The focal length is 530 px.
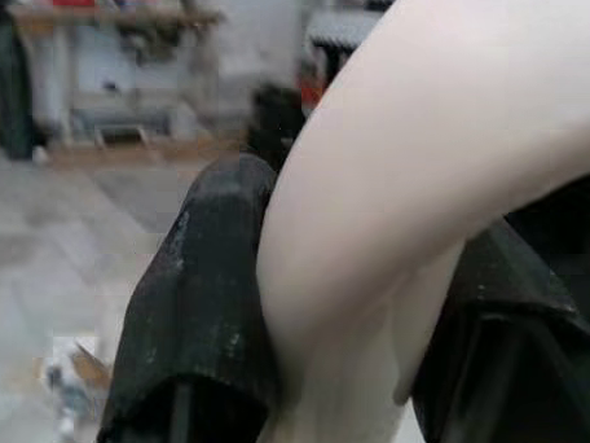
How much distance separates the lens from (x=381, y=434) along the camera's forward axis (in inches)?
3.07

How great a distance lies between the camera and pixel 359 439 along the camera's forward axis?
0.077m

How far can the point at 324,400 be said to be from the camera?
0.069m

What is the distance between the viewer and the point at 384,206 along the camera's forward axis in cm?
6.2

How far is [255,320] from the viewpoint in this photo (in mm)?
62

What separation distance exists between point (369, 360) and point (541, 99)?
0.115 feet

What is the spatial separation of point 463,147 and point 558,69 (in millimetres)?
12

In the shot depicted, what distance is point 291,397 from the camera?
0.223 ft

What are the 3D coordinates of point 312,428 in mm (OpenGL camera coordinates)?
(2, -28, -73)

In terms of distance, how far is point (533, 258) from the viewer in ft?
0.242

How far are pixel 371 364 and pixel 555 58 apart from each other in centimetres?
4.0

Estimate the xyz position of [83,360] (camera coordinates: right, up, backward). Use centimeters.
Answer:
(-44.5, -29.2, -109.2)

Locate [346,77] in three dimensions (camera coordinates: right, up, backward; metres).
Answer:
(0.007, 0.019, -0.067)

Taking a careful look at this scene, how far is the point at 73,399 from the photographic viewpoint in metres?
1.095

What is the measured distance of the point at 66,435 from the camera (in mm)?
1057

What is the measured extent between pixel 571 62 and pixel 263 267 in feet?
0.128

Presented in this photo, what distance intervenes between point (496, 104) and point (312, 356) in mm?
35
